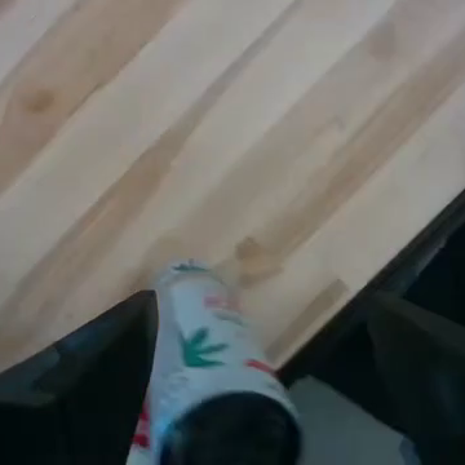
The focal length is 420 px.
The forward distance from the fingertips along the gripper's axis to the green leaf seen at <202, 362> is 0.040 m.
The side offset from the fingertips to the green leaf seen at <202, 362> works out to 0.019 m to the left.
